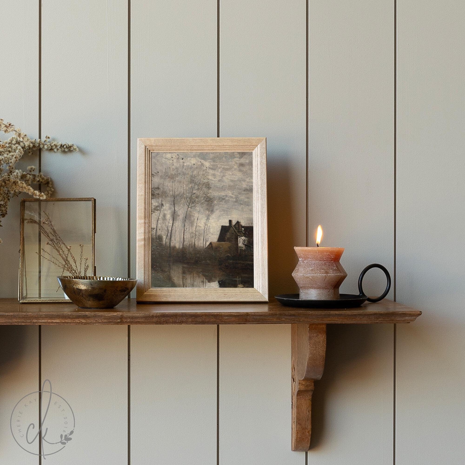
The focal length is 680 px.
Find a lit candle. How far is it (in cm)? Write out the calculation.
Location: (319, 270)
Endpoints: (319, 226), (319, 299)
Size in pixels = 299 − 226 = 73 px
True size ≈ 10.8 cm
Distance = focal length × true size ÷ size in pixels = 680 × 10.8 ÷ 73 = 100.6 cm
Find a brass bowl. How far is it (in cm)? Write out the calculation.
Location: (95, 290)
Endpoints: (61, 288), (130, 291)
Size in pixels = √((130 − 61)² + (291 − 288)²) = 69 px
True size ≈ 9.8 cm
Distance = focal length × true size ÷ size in pixels = 680 × 9.8 ÷ 69 = 96.6 cm
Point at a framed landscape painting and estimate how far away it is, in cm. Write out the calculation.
Location: (202, 220)
Endpoints: (200, 139), (202, 300)
Size in pixels = √((202 − 200)² + (300 − 139)²) = 161 px
True size ≈ 25.4 cm
Distance = focal length × true size ÷ size in pixels = 680 × 25.4 ÷ 161 = 107.3 cm
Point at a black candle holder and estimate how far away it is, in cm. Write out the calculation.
Location: (342, 297)
Endpoints: (281, 303), (390, 284)
Size in pixels = √((390 − 281)² + (303 − 284)²) = 111 px
True size ≈ 16.0 cm
Distance = focal length × true size ÷ size in pixels = 680 × 16.0 ÷ 111 = 98.0 cm
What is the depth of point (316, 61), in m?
1.132
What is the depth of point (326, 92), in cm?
113.1
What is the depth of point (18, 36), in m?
1.129
